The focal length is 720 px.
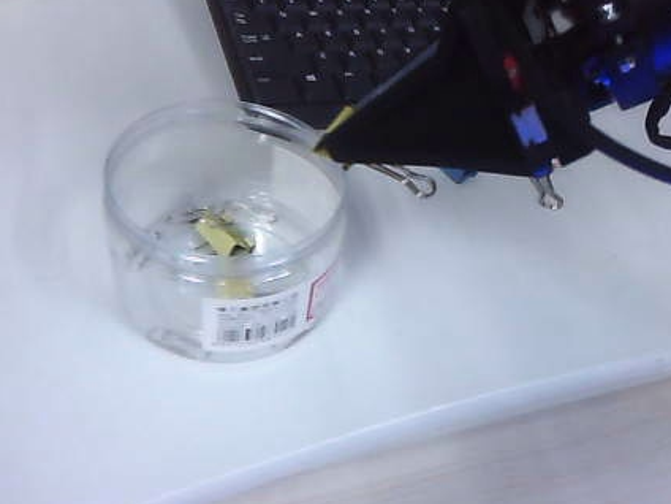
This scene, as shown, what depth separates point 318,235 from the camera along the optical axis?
293 millimetres

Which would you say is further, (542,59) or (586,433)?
(586,433)

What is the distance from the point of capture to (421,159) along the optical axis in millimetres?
252

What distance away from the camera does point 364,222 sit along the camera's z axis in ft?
1.280

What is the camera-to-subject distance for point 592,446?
14.85 inches

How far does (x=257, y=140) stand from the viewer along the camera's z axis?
1.138 ft

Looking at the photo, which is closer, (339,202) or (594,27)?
(594,27)

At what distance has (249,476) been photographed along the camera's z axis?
11.64 inches

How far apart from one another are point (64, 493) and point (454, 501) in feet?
0.582

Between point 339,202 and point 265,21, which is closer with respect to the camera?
point 339,202

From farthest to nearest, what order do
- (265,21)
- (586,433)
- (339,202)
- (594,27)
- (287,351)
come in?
(265,21), (586,433), (287,351), (339,202), (594,27)

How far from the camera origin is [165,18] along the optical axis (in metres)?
0.496

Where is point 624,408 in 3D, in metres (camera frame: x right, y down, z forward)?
(0.164, 0.089, 0.394)

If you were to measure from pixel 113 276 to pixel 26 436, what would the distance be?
83 mm

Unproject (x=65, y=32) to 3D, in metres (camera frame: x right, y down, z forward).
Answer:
(-0.165, -0.136, 0.470)

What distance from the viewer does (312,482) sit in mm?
350

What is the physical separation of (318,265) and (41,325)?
0.124m

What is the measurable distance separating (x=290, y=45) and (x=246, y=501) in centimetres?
26.6

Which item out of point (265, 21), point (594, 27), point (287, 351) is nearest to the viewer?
point (594, 27)

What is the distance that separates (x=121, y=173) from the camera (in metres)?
0.311

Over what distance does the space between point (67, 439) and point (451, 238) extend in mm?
209

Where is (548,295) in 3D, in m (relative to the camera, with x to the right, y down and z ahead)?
(0.112, 0.023, 0.369)
